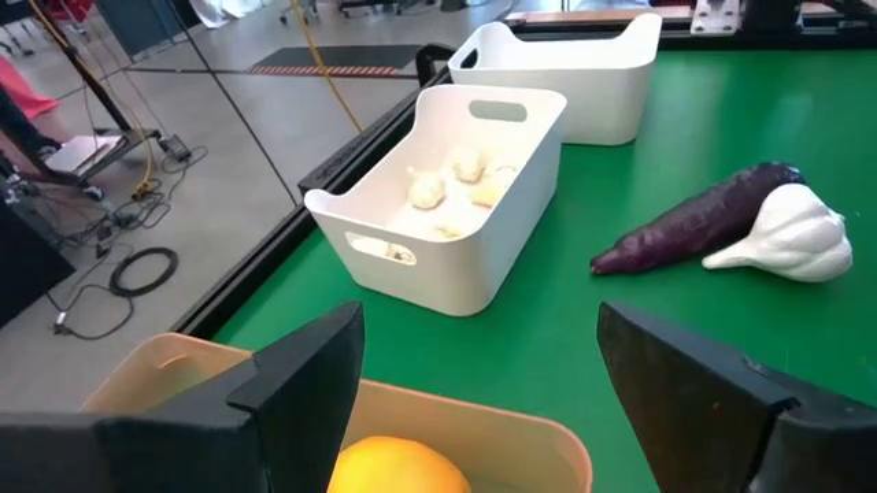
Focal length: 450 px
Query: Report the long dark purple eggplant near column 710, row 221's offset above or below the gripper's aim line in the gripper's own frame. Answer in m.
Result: Down 0.029 m
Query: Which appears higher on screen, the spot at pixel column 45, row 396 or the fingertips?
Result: The fingertips
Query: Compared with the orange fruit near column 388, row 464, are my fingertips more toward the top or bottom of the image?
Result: Top
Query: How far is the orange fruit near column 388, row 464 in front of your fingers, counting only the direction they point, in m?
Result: 0.059 m
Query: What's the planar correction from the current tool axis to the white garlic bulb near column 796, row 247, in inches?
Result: Right 8.0 in; down 1.3 in
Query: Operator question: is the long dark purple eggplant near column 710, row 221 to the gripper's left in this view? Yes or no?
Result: No
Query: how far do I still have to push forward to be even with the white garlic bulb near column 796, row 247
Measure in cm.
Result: 15.4 cm
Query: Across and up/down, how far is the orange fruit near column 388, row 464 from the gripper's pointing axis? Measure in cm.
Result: Left 3.5 cm; down 10.4 cm
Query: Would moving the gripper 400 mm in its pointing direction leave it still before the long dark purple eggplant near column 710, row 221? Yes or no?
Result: No
